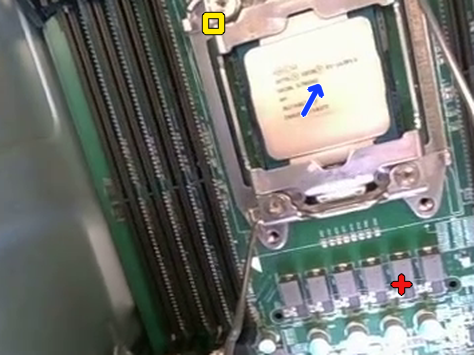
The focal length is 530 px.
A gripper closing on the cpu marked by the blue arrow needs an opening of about 0.04 metres.
